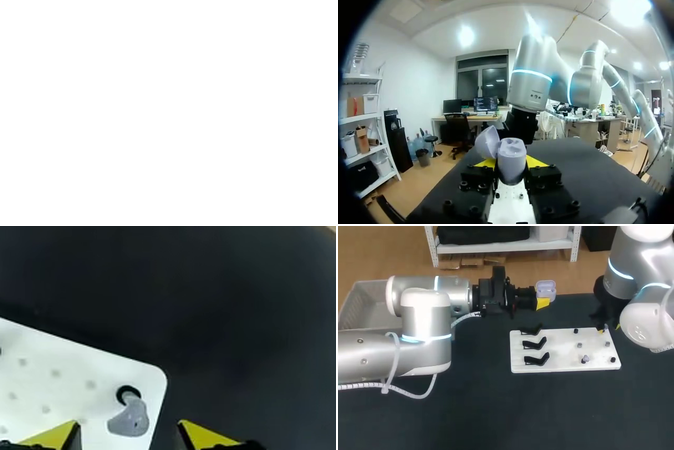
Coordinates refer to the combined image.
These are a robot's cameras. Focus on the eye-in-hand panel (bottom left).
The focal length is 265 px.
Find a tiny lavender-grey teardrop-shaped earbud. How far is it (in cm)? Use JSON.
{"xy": [127, 419], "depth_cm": 10.6}
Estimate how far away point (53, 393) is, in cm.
13.5
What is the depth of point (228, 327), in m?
0.164
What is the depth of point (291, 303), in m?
0.177
